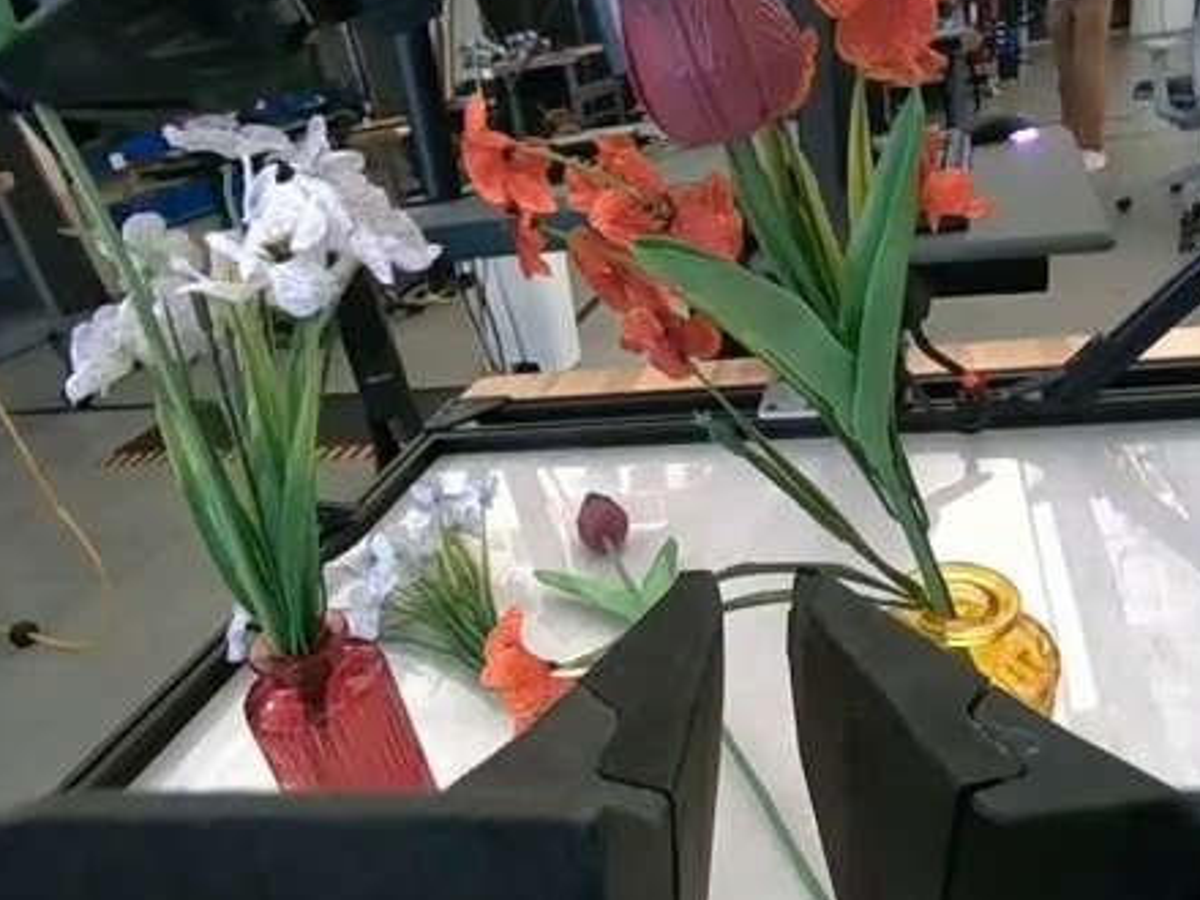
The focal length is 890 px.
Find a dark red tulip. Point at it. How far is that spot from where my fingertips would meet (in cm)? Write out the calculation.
Where the fingertips would meet: at (757, 610), depth: about 11.0 cm
Dark red tulip: at (718, 55), depth: about 17.0 cm
Forward = object depth - fingertip depth = 17.0 - 11.0 = 6.0 cm
Right of the fingertips: about -0.2 cm
Down from the fingertips: about -9.6 cm
Distance = sqrt(forward^2 + right^2 + down^2) = sqrt(6.0^2 + (-0.2)^2 + (-9.6)^2) = 11.3 cm
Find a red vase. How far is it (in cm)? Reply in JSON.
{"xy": [325, 710], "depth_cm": 30.2}
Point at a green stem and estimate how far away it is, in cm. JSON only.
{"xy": [797, 865], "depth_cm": 34.4}
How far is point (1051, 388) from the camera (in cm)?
63.5
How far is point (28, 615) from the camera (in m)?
2.286
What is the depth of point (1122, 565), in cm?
48.3
